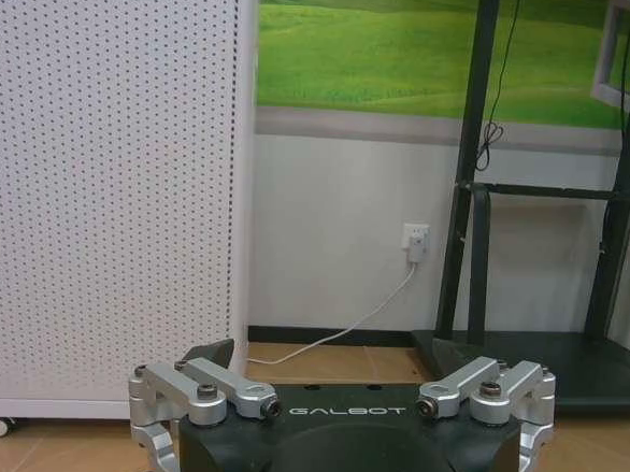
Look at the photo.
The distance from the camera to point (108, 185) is 80.1 cm.
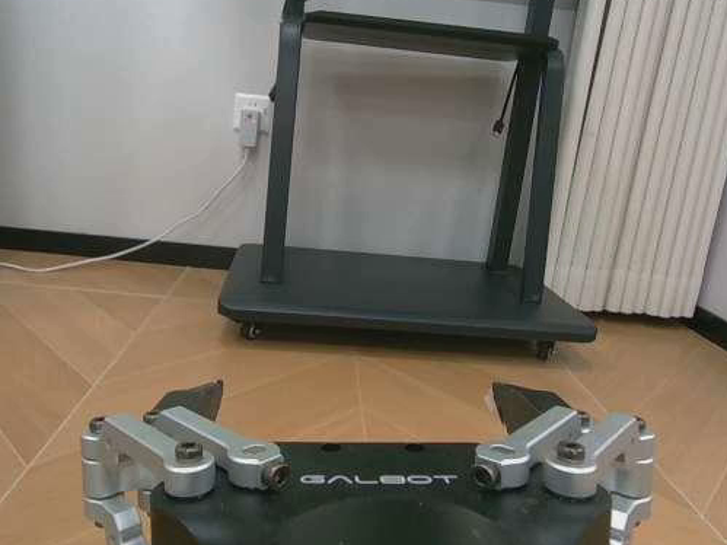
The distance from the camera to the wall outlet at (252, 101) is 132.3 cm.
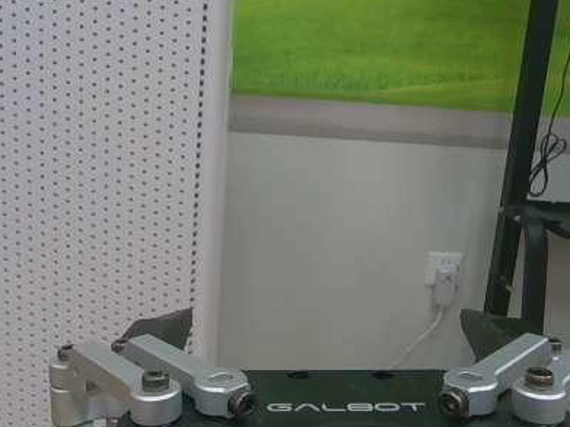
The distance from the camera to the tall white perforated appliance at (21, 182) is 77.9 cm.
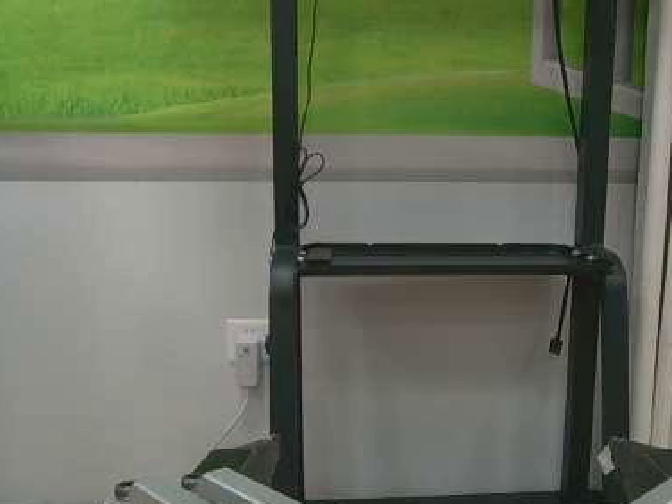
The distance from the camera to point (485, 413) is 134.5 cm.
